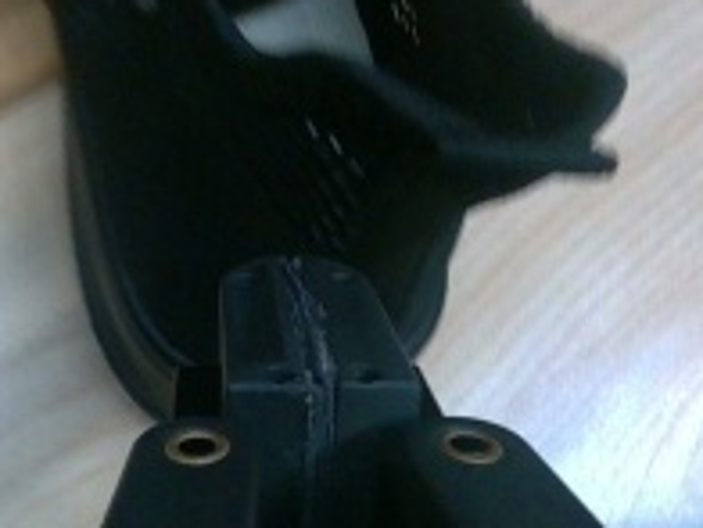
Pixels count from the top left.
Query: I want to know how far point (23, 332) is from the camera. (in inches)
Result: 7.2 inches from the camera.
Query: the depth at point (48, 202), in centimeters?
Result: Approximately 19.7 centimeters.
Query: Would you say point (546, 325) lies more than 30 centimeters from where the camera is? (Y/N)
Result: N.
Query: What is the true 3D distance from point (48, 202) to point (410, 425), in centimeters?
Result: Best guess: 14.8 centimeters.
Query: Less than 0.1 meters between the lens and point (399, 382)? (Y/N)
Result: Y.
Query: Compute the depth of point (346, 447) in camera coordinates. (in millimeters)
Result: Close to 83 millimeters.
